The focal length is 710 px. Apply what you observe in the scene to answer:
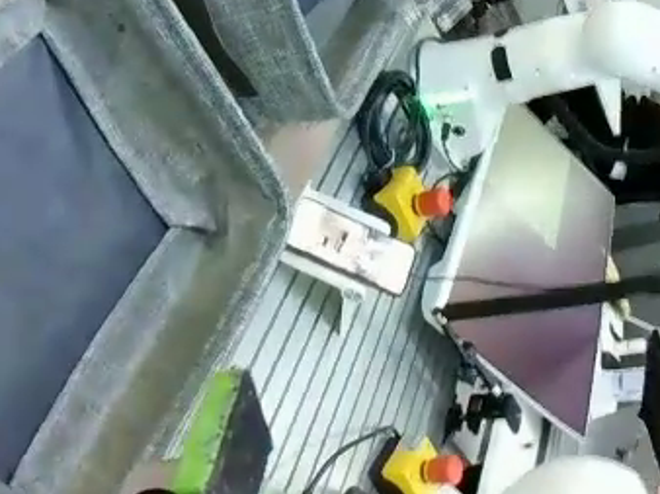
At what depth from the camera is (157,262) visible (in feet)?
1.501

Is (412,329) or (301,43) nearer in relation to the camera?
(301,43)

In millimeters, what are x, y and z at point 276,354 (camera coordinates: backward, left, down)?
(-768, 60, 117)

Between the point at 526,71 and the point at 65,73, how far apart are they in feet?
2.486

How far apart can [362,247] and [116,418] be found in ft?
1.447

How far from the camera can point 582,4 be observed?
2155 millimetres

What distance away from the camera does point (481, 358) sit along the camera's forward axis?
991 millimetres

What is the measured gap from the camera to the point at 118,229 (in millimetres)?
435

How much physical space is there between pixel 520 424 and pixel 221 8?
2.638 ft

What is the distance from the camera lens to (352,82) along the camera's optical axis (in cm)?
54.5

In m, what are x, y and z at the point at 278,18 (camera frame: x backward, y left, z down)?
(-0.450, 0.036, -0.149)

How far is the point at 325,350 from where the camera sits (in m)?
0.840

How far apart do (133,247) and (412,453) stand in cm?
55.5

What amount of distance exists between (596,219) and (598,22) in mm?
575

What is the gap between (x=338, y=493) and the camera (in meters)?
0.806

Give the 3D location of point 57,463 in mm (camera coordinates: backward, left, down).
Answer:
(-371, 155, 123)

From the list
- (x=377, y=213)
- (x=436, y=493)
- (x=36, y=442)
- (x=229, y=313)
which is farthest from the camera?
(x=377, y=213)

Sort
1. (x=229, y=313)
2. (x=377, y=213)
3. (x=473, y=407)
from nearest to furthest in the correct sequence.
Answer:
1. (x=229, y=313)
2. (x=377, y=213)
3. (x=473, y=407)

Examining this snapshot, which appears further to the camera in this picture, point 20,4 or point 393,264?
point 393,264

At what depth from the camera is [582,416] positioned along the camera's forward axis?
3.599 feet

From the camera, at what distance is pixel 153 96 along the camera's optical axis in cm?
44.0

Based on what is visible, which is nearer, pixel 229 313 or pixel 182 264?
pixel 229 313

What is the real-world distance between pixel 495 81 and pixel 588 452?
69.9cm
